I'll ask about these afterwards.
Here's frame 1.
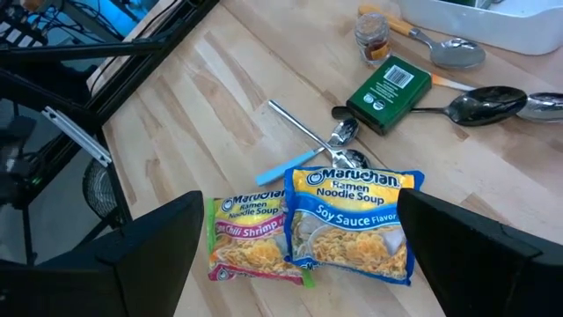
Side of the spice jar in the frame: right.
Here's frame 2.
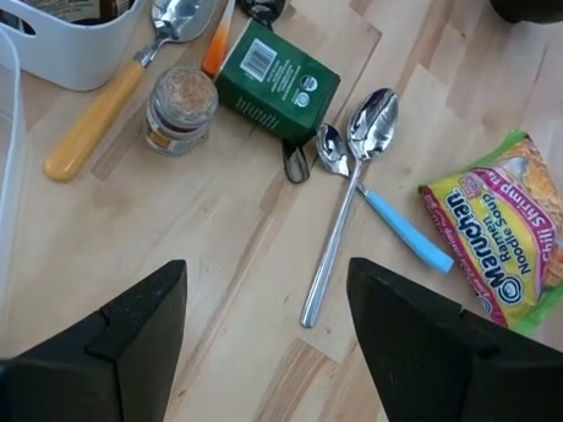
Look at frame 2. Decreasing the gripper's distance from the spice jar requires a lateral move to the left.
